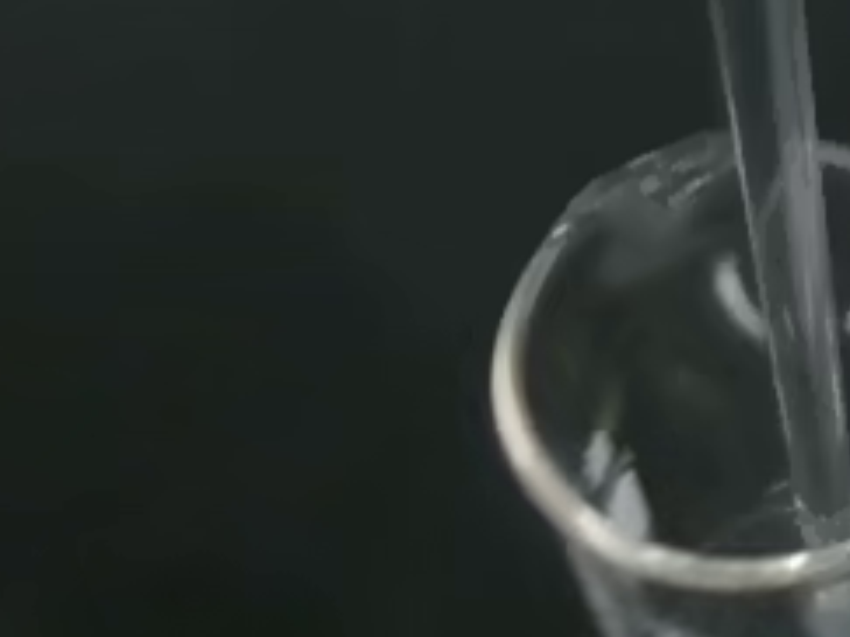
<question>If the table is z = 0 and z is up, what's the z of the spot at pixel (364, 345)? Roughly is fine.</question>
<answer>Its height is 0mm.</answer>
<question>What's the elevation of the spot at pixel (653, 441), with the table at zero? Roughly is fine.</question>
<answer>It's 52mm up.</answer>
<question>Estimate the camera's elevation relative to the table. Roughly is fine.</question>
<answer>It's 330mm up.</answer>
